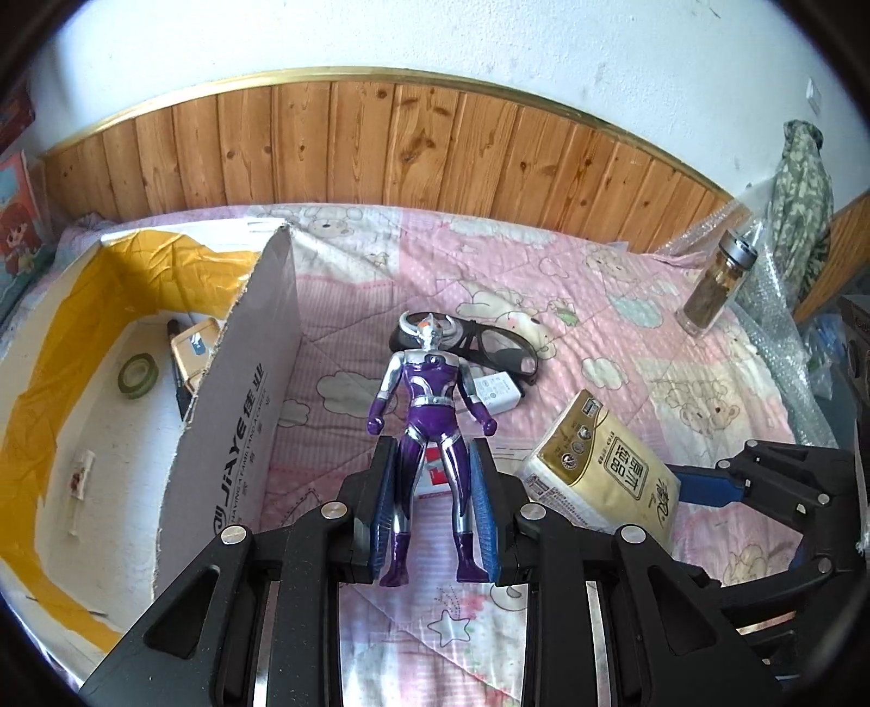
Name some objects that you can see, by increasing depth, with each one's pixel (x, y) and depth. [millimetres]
- beige small box: [589, 467], 111 mm
- black pen: [183, 395], 224 mm
- black sunglasses: [499, 349], 310 mm

